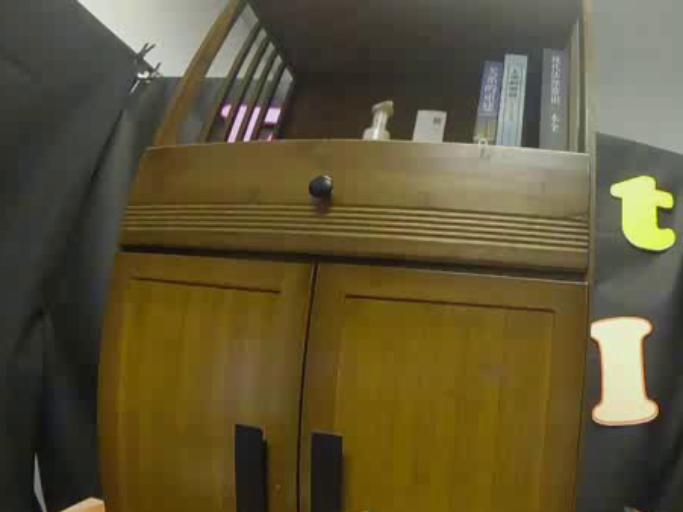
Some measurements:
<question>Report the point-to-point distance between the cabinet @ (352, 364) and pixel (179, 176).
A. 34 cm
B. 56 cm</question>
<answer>A</answer>
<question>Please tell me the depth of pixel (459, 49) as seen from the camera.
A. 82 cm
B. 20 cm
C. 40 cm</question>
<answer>A</answer>
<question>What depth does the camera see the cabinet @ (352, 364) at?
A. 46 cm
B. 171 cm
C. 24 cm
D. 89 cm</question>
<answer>A</answer>
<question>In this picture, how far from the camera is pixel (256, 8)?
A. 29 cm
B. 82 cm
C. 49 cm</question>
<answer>B</answer>
